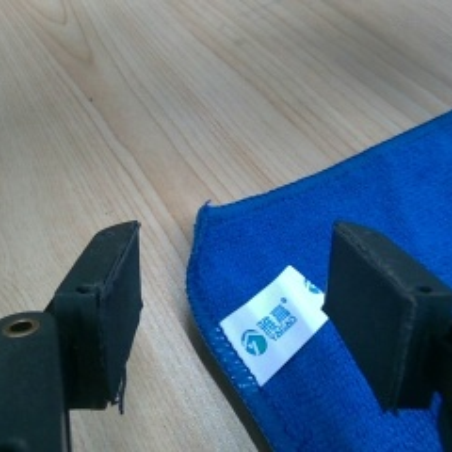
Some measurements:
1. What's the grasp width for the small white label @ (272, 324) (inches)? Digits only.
0.8
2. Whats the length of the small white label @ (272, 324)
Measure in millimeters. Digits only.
34
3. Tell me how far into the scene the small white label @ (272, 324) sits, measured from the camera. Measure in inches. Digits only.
5.1
